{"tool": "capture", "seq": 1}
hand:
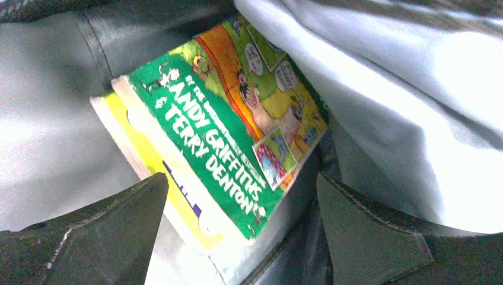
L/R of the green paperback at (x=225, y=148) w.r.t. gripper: Left
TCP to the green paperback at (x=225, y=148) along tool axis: 2.6 centimeters
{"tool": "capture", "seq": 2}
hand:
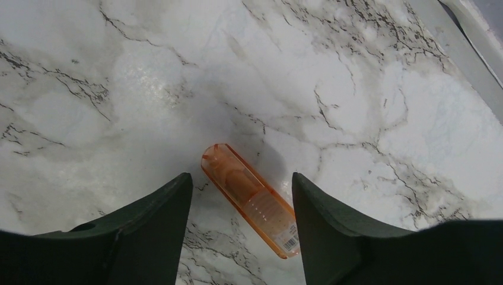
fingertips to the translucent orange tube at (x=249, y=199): 1.3 centimeters
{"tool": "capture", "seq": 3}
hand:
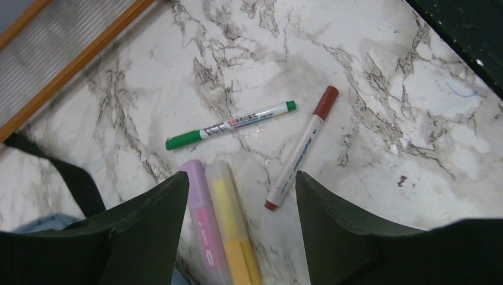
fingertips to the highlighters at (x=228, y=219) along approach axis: 1.4 centimeters
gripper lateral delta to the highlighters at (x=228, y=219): 1.5 centimeters left
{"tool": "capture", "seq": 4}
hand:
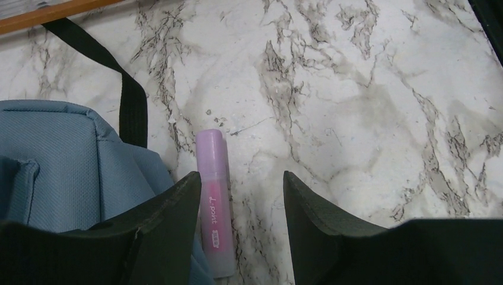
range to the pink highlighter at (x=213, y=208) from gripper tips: 6.5 centimeters
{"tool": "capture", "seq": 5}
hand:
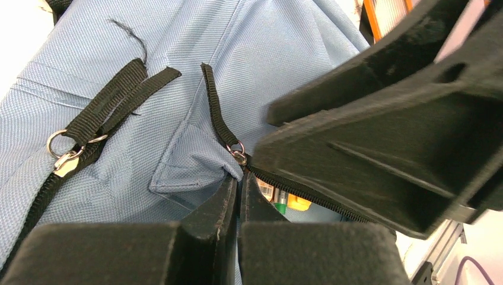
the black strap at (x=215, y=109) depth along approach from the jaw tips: 2.7 centimeters
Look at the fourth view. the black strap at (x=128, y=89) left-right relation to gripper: Left
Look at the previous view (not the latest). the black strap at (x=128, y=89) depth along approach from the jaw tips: 13.9 centimeters
